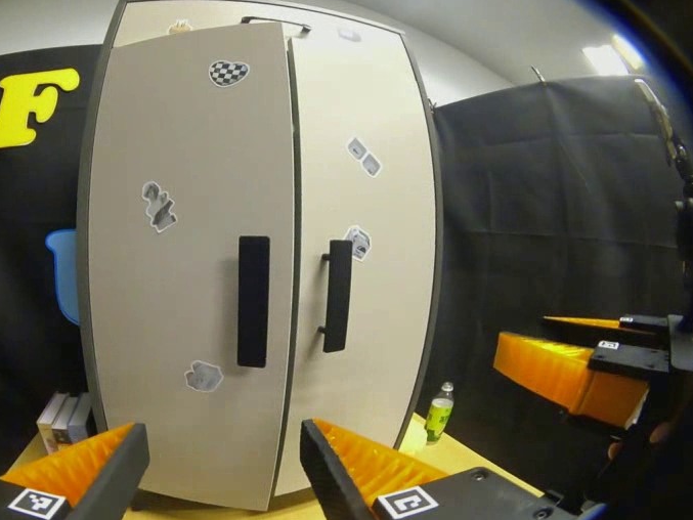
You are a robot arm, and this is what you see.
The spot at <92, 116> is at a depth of 0.298 m.
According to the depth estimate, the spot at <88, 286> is 0.309 m from the camera.
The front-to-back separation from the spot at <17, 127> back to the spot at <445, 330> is 0.684 m.
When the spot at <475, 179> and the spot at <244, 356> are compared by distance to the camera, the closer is the spot at <244, 356>.
